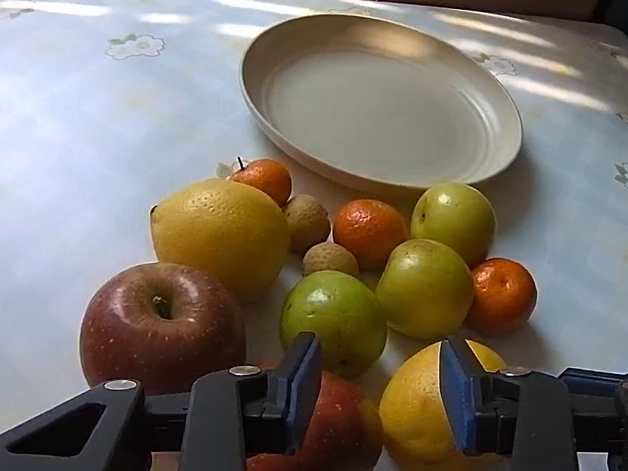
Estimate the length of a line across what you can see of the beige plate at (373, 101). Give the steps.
Actual size: about 19.1 cm
Edge pixels: (241, 73), (521, 139)
Size in the image = sqrt((521 - 241)^2 + (139 - 73)^2) = 288 px
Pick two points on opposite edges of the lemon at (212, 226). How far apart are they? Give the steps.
Actual size: about 6.0 cm
Edge pixels: (162, 201), (283, 262)
Size in the image = sqrt((283 - 162)^2 + (262 - 201)^2) = 136 px
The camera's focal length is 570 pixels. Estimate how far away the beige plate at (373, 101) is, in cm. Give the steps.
Depth = focal length * actual size / size in the image = 570 * 19.1 / 288 = 37.8 cm
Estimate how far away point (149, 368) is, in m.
0.170
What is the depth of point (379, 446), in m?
0.186
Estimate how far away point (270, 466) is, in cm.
15.8
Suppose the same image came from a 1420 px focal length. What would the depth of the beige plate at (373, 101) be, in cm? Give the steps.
Depth = focal length * actual size / size in the image = 1420 * 19.1 / 288 = 94.2 cm
